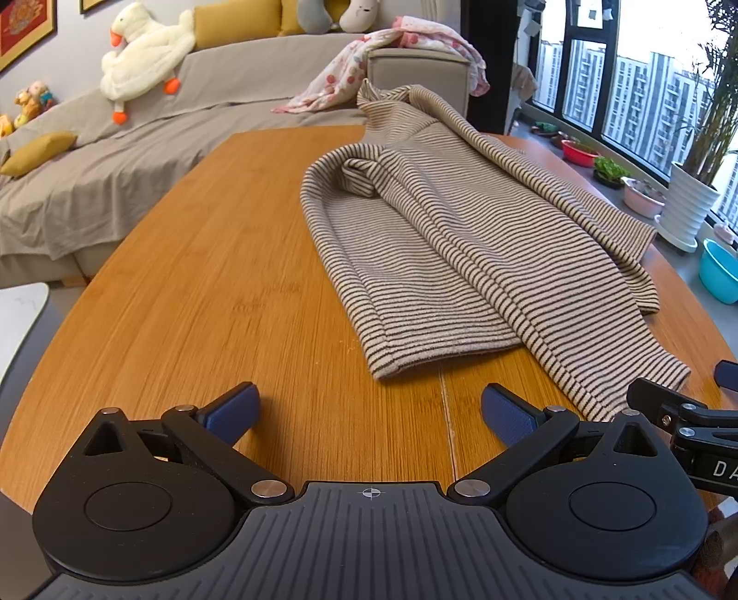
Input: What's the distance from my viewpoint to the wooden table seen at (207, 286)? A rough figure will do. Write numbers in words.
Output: two hundred twenty millimetres
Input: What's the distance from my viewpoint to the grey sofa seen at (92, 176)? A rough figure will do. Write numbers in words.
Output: seven hundred forty-four millimetres
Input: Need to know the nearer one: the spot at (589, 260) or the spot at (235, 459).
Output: the spot at (235, 459)
